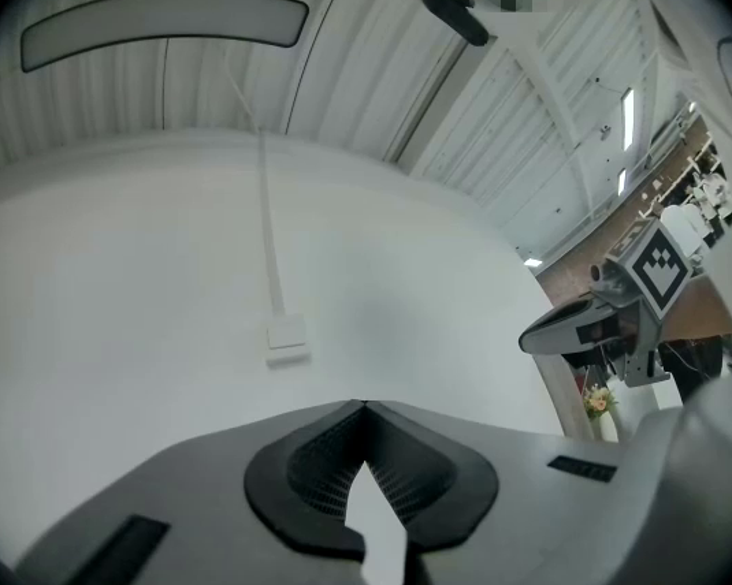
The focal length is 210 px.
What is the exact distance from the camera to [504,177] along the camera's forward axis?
1.879 metres

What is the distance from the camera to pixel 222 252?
467 millimetres

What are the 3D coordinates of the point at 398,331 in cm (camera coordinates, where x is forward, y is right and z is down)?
(56.3, 9.1, 10.8)

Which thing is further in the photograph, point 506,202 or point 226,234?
point 506,202

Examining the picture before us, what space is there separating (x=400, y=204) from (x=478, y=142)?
4.101 feet

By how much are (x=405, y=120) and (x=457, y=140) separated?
1.736 ft

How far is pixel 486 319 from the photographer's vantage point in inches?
31.19

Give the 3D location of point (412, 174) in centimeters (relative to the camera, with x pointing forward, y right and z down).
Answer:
(140.1, 34.6, -88.3)

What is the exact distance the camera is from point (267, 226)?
0.578 m

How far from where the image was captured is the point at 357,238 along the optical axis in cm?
71.8

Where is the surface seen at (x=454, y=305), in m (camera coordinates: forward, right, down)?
(0.742, 0.335, 0.048)

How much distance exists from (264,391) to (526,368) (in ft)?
3.224

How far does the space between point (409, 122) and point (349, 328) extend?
152.6cm

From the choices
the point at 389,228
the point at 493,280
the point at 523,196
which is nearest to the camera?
the point at 389,228

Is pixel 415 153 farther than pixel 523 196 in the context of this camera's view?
No

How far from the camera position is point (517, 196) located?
2200 millimetres

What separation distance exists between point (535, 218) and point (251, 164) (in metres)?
3.914

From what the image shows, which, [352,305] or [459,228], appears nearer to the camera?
[352,305]

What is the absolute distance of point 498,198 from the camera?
216.9 centimetres

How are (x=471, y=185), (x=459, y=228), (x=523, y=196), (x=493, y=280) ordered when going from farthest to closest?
(x=523, y=196)
(x=471, y=185)
(x=459, y=228)
(x=493, y=280)

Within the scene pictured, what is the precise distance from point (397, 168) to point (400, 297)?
4.110ft

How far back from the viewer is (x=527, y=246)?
360.8 cm

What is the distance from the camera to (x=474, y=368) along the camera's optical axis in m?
0.605
